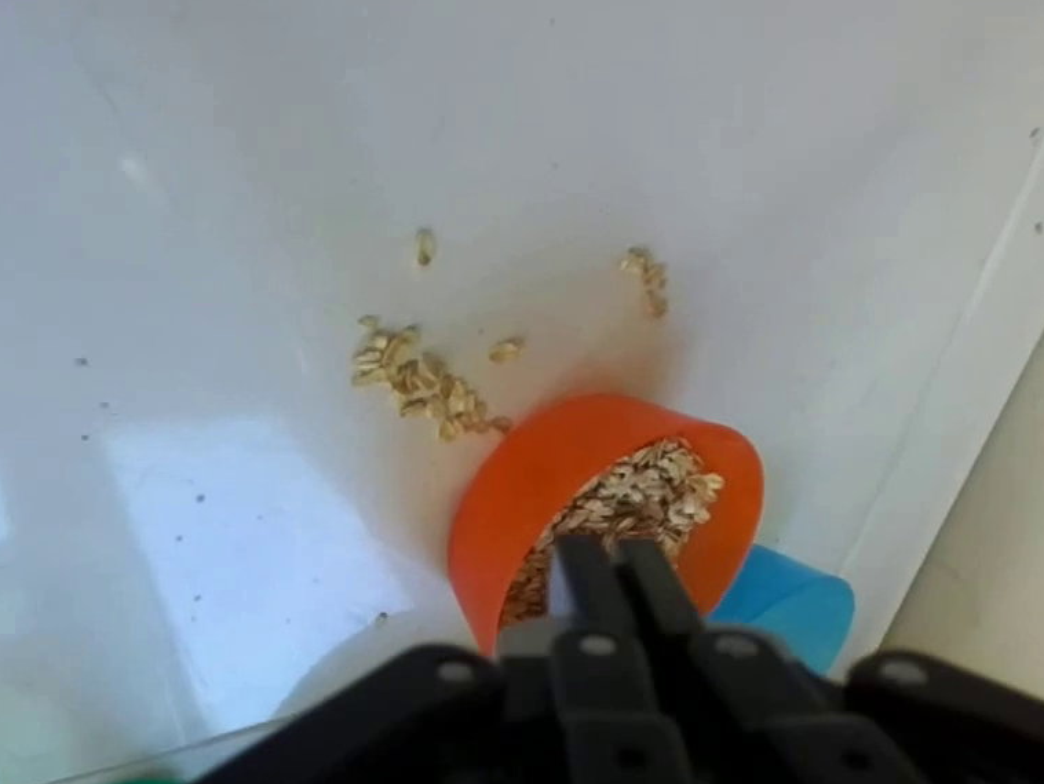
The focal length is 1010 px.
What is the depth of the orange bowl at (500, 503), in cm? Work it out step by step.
Actual size ~ 11.4 cm
Edges: (448, 537), (763, 481)
Size in the image = sqrt((763 - 448)**2 + (537 - 481)**2) = 320 px
Depth = focal length * actual size / size in the image = 1010 * 11.4 / 320 = 36.0 cm
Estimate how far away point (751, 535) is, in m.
0.373
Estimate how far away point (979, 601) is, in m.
0.649
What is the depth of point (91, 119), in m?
0.220
